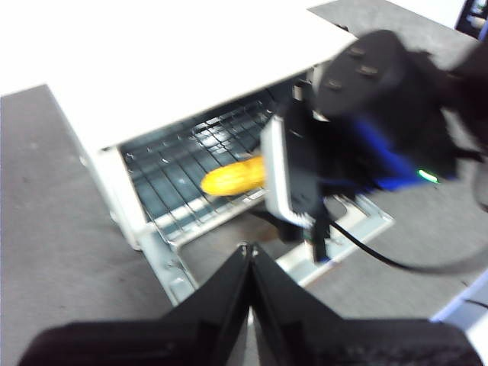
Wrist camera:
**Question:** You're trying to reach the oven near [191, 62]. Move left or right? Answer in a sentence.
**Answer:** With the gripper as reference, the oven near [191, 62] sits to the left.

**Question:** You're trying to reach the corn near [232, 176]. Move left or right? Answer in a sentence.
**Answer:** With the gripper as reference, the corn near [232, 176] sits to the left.

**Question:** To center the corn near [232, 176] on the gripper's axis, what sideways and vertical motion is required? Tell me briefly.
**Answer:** Move 2.2cm left and 6.9cm down.

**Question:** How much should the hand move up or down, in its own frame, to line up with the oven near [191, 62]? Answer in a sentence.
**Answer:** In the wrist view, the vertical jog that puts the tool tip in line with the oven near [191, 62] is 6.2cm up.

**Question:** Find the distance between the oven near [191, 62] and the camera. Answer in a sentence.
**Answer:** In camera coordinates, the oven near [191, 62] has a depth of 39.9cm.

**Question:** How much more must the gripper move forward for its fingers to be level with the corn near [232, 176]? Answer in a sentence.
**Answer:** In the pointing direction, the distance still to close between the jaws and the corn near [232, 176] is 29.4cm.

